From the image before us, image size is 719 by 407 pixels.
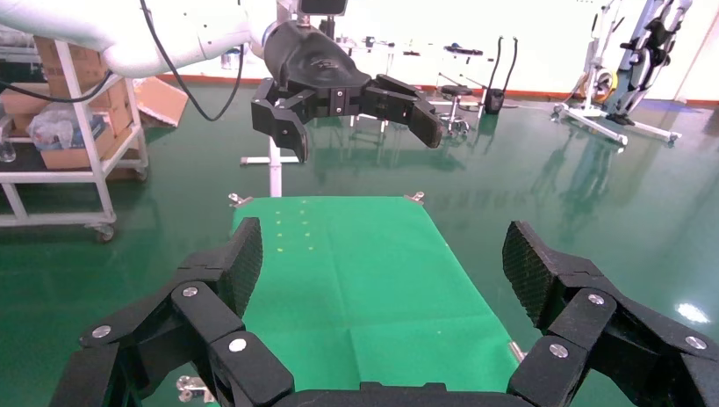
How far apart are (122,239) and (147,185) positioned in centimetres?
59.7

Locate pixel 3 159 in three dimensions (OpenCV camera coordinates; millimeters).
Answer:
(-1663, -205, 1787)

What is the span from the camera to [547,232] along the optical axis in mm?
2427

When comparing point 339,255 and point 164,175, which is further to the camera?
point 164,175

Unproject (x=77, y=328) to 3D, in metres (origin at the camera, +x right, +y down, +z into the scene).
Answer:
(-1.105, 0.489, 1.486)

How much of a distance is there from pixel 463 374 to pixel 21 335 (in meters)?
1.666

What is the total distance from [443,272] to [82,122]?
5.581 feet

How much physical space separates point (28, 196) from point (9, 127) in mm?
475

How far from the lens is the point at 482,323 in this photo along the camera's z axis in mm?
814

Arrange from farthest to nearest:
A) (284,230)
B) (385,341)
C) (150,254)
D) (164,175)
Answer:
(164,175)
(150,254)
(284,230)
(385,341)

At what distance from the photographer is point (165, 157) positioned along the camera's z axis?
112.44 inches

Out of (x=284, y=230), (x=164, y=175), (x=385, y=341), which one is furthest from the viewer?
(x=164, y=175)

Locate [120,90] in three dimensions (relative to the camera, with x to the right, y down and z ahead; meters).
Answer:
(-1.360, -0.645, 2.180)

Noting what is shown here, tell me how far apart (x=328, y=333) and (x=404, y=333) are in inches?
6.15

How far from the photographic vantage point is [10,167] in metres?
1.758

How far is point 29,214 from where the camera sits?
1.900 metres

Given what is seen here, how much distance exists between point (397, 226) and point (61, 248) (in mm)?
1785

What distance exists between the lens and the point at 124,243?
1953 millimetres

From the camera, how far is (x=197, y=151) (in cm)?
296.0

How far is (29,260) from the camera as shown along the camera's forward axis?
1817mm

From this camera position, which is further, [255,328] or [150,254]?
[150,254]

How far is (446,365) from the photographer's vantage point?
724 millimetres
